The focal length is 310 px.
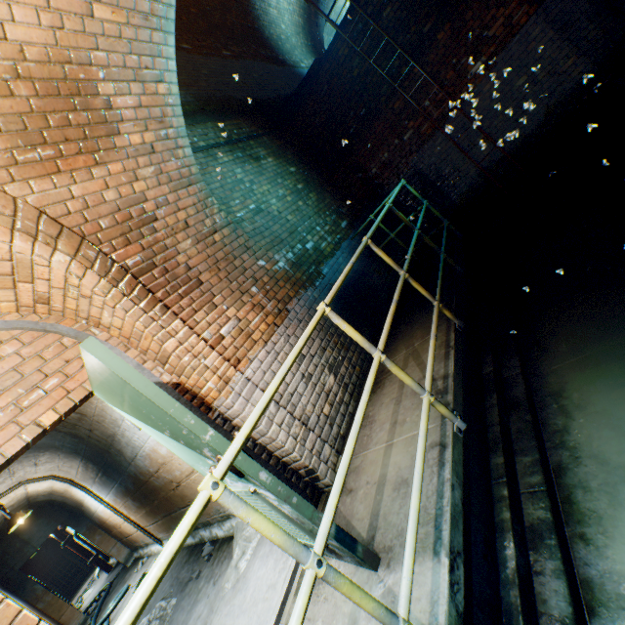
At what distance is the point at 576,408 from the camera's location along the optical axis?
262 centimetres

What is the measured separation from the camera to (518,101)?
18.5 feet

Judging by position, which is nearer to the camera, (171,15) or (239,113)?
(171,15)

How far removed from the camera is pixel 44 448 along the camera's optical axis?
15.5ft

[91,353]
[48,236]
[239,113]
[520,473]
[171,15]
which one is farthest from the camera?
[239,113]

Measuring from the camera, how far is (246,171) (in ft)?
17.4

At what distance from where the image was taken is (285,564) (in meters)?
2.64

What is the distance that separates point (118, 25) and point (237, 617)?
4.90m

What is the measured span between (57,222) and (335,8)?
19.7 m

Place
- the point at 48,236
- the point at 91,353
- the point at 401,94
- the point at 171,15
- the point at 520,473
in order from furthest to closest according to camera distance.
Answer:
1. the point at 401,94
2. the point at 171,15
3. the point at 520,473
4. the point at 48,236
5. the point at 91,353

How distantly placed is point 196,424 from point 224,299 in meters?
1.86

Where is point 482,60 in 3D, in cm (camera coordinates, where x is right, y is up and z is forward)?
(301, 446, 552)

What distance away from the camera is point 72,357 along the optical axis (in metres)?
2.47

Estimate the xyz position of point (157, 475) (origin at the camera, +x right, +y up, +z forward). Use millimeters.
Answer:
(-2043, -2146, 4125)

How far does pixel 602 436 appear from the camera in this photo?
2324 millimetres

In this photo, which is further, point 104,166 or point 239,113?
point 239,113

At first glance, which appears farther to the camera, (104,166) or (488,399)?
(488,399)

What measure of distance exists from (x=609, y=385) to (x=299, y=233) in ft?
13.6

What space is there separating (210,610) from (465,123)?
8.33m

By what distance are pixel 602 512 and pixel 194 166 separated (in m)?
4.57

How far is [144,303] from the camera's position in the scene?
266 cm

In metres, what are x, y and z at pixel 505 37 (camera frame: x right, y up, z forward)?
(3.25, 4.64, 5.27)

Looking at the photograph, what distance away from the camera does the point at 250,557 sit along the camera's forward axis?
127 inches
